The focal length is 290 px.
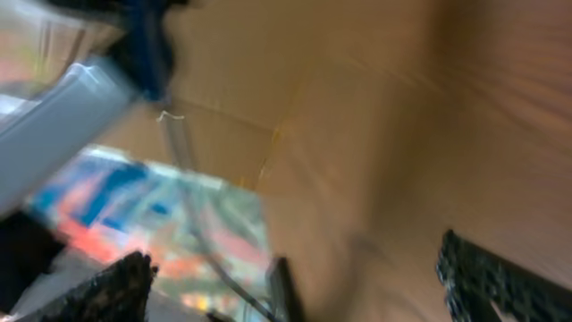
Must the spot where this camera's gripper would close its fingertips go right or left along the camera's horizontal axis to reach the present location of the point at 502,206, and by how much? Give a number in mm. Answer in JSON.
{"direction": "right", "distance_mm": 179}

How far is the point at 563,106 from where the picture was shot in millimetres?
215

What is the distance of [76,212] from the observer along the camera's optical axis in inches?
34.49

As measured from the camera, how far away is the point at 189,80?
76.4cm

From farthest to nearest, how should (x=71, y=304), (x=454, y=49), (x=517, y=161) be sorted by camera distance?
(x=454, y=49) → (x=517, y=161) → (x=71, y=304)

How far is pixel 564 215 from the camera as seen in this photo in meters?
0.196

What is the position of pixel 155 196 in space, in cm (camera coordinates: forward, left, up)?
(90.2, 39.8, -11.4)

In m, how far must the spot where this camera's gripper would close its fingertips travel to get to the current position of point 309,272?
0.418

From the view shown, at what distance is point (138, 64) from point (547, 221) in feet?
1.137

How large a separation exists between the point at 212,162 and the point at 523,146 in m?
0.759

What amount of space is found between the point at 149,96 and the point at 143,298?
0.721ft

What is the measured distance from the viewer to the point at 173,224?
3.128ft

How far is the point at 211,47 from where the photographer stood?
0.735 m

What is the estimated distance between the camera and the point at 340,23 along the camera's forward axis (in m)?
0.665

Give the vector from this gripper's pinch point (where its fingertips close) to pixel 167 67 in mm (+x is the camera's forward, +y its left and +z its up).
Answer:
(171, 106, 120)

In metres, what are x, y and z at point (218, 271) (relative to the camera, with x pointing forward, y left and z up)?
(1.059, 0.237, -0.409)

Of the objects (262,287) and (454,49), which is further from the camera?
(262,287)

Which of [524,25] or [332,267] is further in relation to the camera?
[332,267]

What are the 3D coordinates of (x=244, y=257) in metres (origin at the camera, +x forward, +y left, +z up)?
(1.051, 0.141, -0.353)

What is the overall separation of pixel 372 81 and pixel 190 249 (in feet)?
2.725

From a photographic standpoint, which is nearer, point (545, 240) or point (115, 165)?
point (545, 240)

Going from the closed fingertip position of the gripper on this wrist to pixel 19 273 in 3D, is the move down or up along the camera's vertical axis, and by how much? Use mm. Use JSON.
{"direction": "down", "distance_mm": 70}

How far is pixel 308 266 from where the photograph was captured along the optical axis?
0.491 meters

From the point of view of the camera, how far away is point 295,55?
2.550 feet

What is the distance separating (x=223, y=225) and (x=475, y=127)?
846mm

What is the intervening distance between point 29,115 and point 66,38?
472 mm

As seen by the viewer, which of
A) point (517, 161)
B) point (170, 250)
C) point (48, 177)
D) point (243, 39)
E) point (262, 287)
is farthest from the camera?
point (262, 287)
